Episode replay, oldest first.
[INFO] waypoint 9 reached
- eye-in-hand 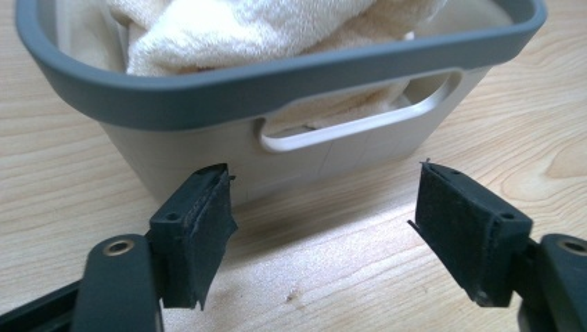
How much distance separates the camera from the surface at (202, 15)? Its depth is about 11.3 cm.
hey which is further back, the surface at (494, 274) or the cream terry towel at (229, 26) The cream terry towel at (229, 26).
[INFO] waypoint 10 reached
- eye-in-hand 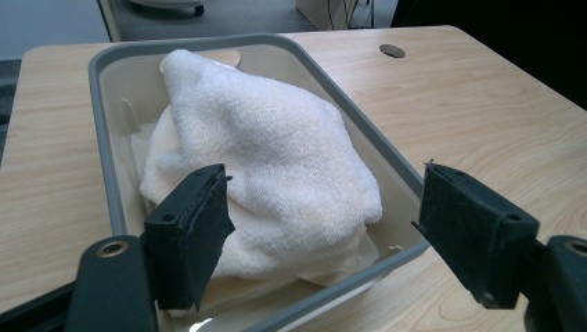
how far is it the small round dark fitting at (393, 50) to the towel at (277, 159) I'd say 46.8 cm.
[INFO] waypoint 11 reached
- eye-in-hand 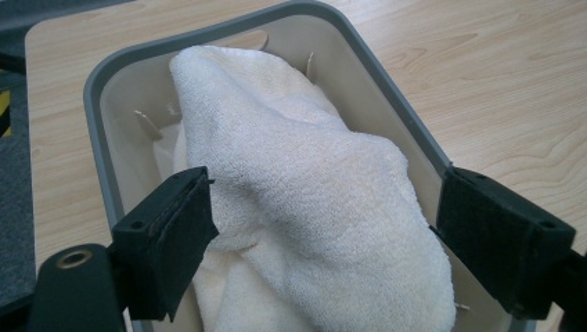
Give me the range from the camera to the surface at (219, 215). The surface at (219, 215) sits about 15.6 cm away.
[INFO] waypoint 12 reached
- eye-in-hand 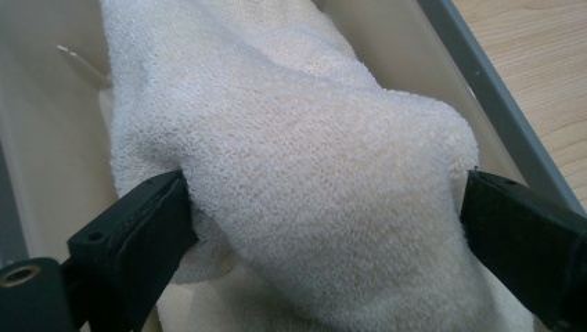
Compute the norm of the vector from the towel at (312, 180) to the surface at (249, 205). It comes to 1.6 cm.
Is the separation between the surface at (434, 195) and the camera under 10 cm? yep
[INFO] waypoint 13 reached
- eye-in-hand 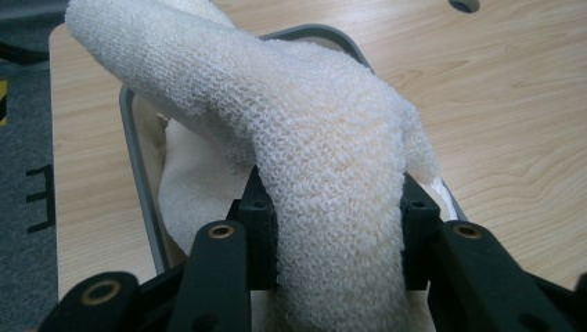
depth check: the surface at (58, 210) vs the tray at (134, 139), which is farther The surface at (58, 210).
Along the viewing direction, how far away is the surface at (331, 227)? 7.4 cm, roughly.
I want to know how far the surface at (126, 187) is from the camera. I'd estimate 28.4 cm.
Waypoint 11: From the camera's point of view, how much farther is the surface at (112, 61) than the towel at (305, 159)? The gap is 6.8 cm.
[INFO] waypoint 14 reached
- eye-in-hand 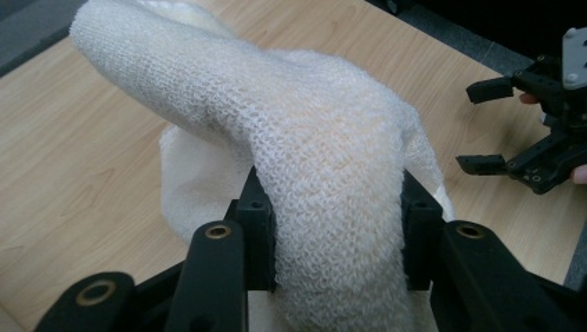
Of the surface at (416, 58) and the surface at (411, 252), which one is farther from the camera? My answer is the surface at (416, 58).
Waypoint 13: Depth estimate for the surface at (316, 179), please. It's 7.8 cm away.
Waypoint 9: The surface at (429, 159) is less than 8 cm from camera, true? nope
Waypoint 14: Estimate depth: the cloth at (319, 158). It's 8.1 cm away.
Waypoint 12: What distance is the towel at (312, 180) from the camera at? 7.1 cm, roughly.
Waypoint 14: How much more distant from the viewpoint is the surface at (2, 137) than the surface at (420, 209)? 23.6 cm more distance.
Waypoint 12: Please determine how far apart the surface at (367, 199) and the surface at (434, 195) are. Just about 1.9 cm.
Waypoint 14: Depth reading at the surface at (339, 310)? 7.4 cm or so.
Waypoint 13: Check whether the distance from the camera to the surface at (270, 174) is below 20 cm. yep
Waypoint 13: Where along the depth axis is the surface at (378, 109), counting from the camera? The depth is 8.8 cm.
